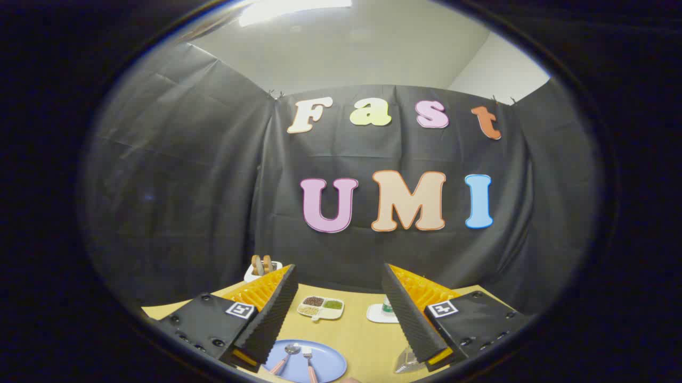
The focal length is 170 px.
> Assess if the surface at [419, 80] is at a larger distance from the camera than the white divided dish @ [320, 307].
Yes
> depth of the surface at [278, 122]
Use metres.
1.006m
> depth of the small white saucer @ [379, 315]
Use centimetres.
47.2cm
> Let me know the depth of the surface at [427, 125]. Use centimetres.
79.8cm
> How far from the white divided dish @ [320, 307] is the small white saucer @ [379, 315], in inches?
8.4in
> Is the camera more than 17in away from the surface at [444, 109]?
Yes
